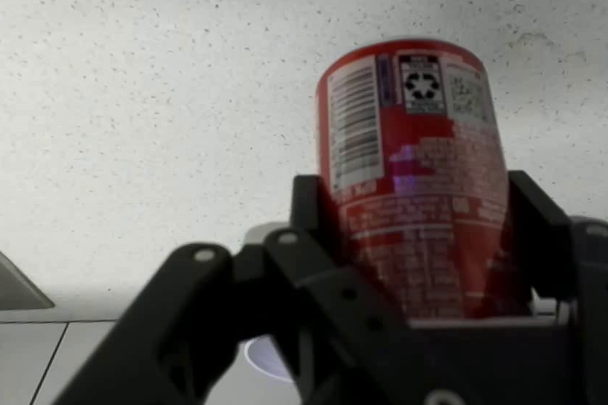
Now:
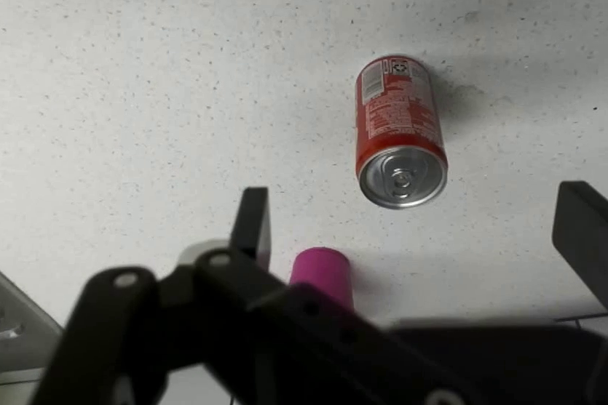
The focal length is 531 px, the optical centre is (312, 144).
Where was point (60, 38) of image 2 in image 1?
out of view
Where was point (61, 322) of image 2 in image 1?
[20, 266]
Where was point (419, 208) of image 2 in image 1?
hidden
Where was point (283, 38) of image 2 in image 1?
out of view
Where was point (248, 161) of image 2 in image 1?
[249, 103]
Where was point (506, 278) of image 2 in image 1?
hidden
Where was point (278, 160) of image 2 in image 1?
[286, 106]
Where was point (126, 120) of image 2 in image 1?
[101, 37]
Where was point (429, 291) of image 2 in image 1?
hidden
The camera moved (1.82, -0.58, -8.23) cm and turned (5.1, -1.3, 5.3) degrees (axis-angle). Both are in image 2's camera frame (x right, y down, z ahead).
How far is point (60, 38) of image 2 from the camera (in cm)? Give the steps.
Same point in image 1: out of view, so can't triangulate
Depth ≈ 39.4 cm
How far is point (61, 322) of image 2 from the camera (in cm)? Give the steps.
Same point in image 1: (20, 266)
Lens distortion: small
Corrected for the turn = (20, 266) rotated by (-5.1, 1.3, -5.3) degrees = (43, 342)
Shift in y = 342 − 322 = 20 px
Pixels from centre = 342 − 144 = 198 px
Depth = (focal length × move down − pixels from centre × move ahead) / shift = (531 × (-0.58) − 198 × (-8.23)) / 20 = (-307.98 − (-1629.54)) / 20 = 1321.56 / 20 = 66.1 cm
